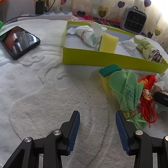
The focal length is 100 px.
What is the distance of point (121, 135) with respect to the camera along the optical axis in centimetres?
8.4

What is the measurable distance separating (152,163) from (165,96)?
134 millimetres

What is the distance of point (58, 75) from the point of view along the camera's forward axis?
0.555ft

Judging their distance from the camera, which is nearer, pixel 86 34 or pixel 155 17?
pixel 86 34

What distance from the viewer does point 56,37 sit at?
24.0 centimetres

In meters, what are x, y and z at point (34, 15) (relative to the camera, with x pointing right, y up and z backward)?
(-0.232, 0.303, -0.340)

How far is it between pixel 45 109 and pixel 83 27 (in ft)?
0.688

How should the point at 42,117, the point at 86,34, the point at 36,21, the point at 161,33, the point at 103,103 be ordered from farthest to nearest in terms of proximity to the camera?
the point at 161,33, the point at 36,21, the point at 86,34, the point at 103,103, the point at 42,117

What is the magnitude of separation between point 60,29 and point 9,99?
232mm

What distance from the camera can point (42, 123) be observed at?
0.382 ft

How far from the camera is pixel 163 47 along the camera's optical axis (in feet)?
2.181

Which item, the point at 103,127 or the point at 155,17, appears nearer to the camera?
the point at 103,127

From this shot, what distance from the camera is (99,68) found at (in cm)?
19.4

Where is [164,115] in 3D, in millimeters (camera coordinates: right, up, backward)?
(157, -62, -148)

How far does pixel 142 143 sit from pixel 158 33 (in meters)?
0.792

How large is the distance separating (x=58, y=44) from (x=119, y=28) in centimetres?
37.0

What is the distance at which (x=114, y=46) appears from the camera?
0.618 feet

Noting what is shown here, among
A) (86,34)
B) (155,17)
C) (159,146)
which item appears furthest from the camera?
(155,17)

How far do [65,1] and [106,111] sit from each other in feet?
1.781

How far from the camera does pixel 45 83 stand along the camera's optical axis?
0.155 m

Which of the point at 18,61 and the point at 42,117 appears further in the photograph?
the point at 18,61

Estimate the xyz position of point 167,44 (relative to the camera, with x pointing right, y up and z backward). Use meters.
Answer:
(0.738, 0.375, -0.642)

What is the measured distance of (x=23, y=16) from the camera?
0.332 metres
